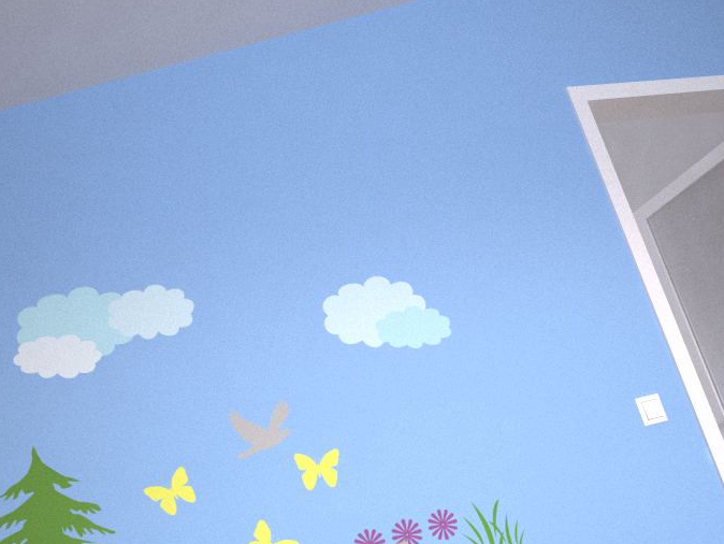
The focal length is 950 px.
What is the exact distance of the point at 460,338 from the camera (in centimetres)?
252

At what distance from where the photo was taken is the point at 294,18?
2.70 metres

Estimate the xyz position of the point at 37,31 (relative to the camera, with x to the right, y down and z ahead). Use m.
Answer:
(-0.74, -0.54, 2.20)

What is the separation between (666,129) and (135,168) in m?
2.58

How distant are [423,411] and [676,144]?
2272mm

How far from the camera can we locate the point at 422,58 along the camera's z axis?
9.43 ft

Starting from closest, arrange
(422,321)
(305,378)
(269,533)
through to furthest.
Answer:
(269,533)
(305,378)
(422,321)

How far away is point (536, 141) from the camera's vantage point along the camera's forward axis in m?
2.87

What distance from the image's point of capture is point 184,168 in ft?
8.16

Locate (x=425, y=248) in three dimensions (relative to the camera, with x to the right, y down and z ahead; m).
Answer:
(0.18, -0.06, 2.60)

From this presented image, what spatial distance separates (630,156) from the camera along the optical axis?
4400mm

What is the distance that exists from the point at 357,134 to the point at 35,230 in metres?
0.90

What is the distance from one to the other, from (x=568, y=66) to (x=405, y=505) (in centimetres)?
154

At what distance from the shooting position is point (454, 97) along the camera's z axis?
9.35 feet

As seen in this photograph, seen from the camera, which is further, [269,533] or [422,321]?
[422,321]

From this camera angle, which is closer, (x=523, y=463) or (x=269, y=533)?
(x=269, y=533)

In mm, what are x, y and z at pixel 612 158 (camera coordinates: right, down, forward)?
(1199, -541, 4519)

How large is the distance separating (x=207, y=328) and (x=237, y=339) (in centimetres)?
8

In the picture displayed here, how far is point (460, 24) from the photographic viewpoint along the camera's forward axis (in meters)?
2.97

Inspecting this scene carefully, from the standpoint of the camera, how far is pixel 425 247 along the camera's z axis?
2.60 metres

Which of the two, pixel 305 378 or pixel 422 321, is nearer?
pixel 305 378

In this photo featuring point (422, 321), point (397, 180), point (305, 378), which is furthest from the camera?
point (397, 180)

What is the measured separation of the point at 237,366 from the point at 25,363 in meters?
0.48
